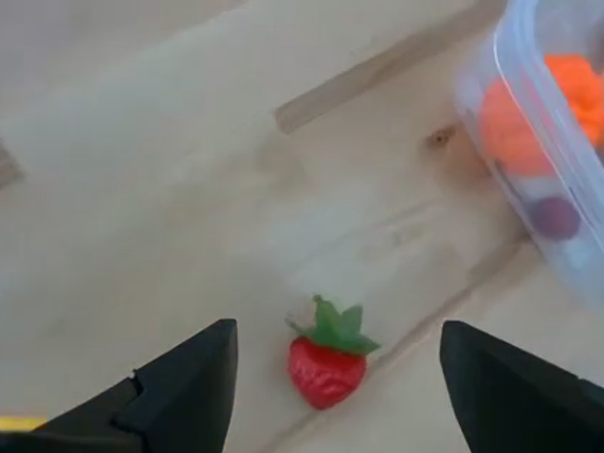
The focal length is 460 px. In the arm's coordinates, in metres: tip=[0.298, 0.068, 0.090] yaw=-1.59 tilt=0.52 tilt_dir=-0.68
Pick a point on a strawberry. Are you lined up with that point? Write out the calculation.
Strawberry: at (328, 365)
Where the gripper would land: (255, 315)
Gap right in the picture ≈ 0.022 m
Gap up in the picture ≈ -0.018 m
Picture right, in the arm's axes = (cos(yaw), sin(yaw)) = (cos(-1.59), sin(-1.59)) = (-0.019, -1.000)
Picture up, in the arm's axes = (-sin(yaw), cos(yaw)) = (1.000, -0.019)
Move = gap right · picture right + gap up · picture up = 0.022 · (-0.019, -1.000) + (-0.018) · (1.000, -0.019) = (-0.018, -0.022) m
New position = tip + move = (0.298, 0.068) + (-0.018, -0.022) = (0.280, 0.046) m
Distance to move = √((-0.018)² + (-0.022)²) = 0.028 m
Lined up (within 0.02 m)? 0.028 ≥ 0.02, so no
